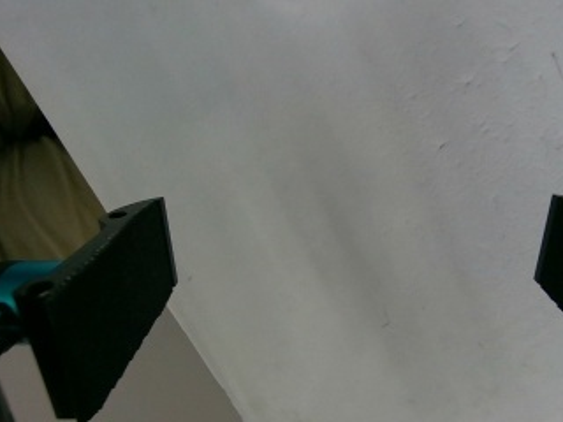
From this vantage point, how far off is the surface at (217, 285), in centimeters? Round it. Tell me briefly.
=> 21 cm or so.
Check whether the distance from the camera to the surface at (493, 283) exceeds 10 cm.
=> yep
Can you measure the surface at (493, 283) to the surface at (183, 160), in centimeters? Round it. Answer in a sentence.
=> It comes to 18 cm.
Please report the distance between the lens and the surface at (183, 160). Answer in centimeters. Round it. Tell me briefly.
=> 20 cm.
